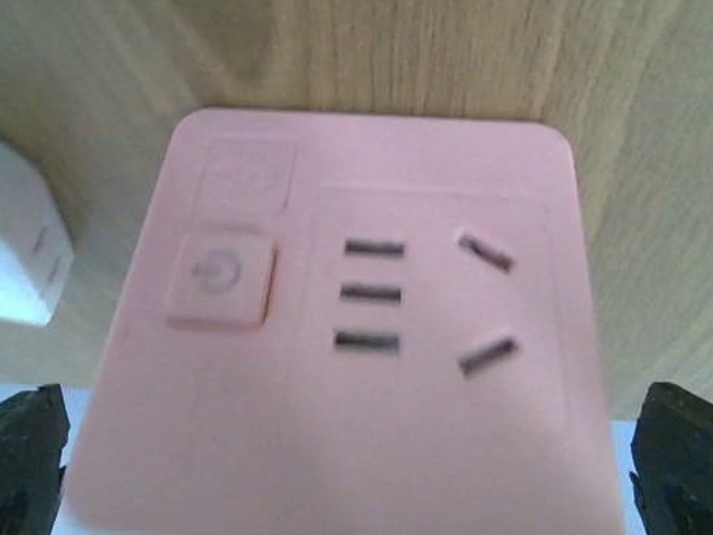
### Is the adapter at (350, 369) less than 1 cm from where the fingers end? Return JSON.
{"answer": false}

